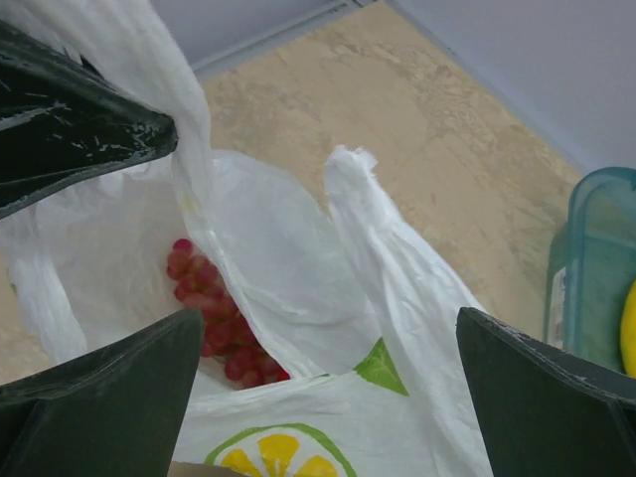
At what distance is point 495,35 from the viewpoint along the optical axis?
0.56 m

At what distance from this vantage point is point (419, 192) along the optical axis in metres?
0.49

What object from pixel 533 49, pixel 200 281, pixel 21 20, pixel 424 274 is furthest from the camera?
pixel 533 49

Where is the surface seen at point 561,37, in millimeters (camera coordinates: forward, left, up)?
(496, -288, 237)

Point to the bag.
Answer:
[288,248]

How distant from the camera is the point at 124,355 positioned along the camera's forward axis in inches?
3.82

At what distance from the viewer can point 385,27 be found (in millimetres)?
602

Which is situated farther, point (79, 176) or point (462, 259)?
point (462, 259)

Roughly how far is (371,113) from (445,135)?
3.80 inches

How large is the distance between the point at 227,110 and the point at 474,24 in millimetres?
354

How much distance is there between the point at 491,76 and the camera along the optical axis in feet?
1.92

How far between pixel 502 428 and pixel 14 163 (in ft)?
0.45

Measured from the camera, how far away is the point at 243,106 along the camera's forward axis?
0.51 m

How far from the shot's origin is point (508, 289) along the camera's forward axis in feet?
1.47

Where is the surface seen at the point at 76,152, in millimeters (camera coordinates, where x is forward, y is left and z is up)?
(111, 61, 22)

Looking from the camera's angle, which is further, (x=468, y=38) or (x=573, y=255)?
(x=468, y=38)

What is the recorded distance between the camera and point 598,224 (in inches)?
18.61

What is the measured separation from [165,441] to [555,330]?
0.39 meters
